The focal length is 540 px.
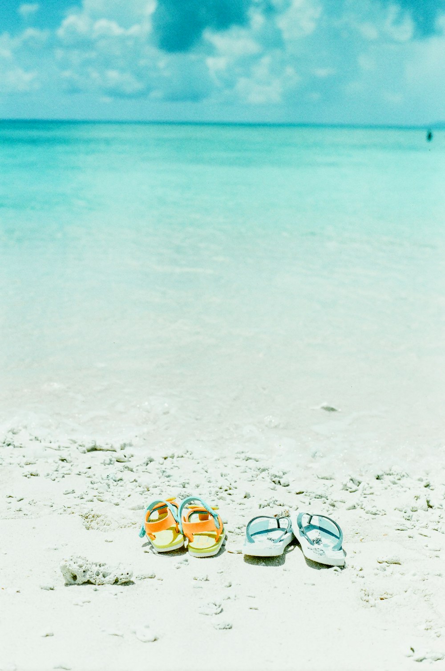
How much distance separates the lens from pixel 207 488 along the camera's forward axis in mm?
4152

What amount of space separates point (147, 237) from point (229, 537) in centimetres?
950

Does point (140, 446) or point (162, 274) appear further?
point (162, 274)

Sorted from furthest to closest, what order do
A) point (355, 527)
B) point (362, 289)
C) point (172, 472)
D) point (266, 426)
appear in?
point (362, 289)
point (266, 426)
point (172, 472)
point (355, 527)

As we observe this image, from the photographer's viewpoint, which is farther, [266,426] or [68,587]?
[266,426]

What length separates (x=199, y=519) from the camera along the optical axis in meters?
3.61

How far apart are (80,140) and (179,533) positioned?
6294 centimetres

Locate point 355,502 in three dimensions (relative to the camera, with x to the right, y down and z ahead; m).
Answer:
(0.97, 1.22, 3.96)

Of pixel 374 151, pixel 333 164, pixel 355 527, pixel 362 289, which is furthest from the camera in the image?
pixel 374 151

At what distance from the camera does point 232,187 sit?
69.6 ft

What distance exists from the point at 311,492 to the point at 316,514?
1.36 feet

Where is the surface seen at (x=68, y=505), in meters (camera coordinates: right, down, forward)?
(-1.08, 1.19, 3.81)

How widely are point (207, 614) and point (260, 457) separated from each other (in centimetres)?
199

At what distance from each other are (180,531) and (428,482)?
2.05m

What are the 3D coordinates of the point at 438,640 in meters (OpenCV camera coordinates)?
(1.05, 1.49, 2.65)

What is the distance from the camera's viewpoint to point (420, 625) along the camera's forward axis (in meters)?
2.76

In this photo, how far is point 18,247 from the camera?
36.6 feet

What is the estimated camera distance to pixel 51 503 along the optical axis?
3.80 metres

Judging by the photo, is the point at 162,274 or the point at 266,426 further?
the point at 162,274

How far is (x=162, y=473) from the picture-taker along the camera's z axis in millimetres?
4367

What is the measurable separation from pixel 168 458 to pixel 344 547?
1.73 metres

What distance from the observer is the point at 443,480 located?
4.38 meters

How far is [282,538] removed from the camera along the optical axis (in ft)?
11.2
